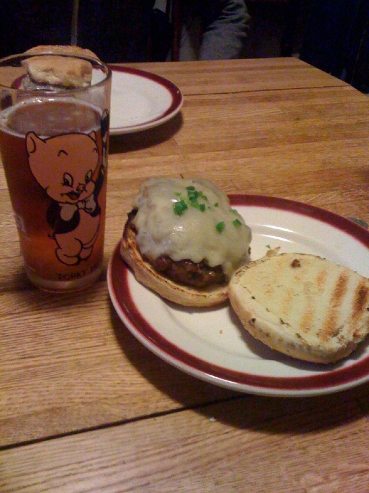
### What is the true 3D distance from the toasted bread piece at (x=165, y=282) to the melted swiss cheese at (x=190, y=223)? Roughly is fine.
Roughly 2 in.

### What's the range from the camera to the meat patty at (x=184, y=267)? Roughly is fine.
Depth: 21 in.

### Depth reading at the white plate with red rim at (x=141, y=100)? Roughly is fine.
The depth is 34 in.

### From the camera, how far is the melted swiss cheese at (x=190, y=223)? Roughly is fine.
Looks like 21 in.

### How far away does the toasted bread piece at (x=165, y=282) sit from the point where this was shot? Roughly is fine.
It's about 21 in away.

